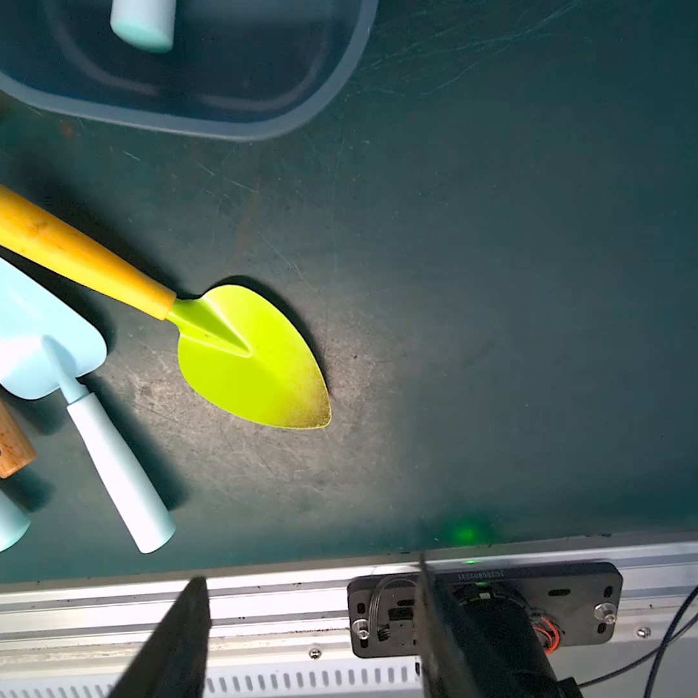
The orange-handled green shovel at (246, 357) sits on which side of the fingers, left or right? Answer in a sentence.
To line up with the orange-handled green shovel at (246, 357), the gripper must shift left.

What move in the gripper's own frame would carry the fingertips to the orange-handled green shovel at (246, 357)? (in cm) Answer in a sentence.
Shift 4.1 centimetres to the left, 2.6 centimetres down and 17.6 centimetres forward.

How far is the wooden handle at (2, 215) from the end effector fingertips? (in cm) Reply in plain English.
Straight-line range from the fingertips to the wooden handle at (2, 215): 22.1 centimetres.

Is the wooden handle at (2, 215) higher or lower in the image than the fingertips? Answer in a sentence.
In the image, the wooden handle at (2, 215) appears higher than the fingertips.

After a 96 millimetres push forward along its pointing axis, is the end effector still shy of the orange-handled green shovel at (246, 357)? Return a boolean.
True

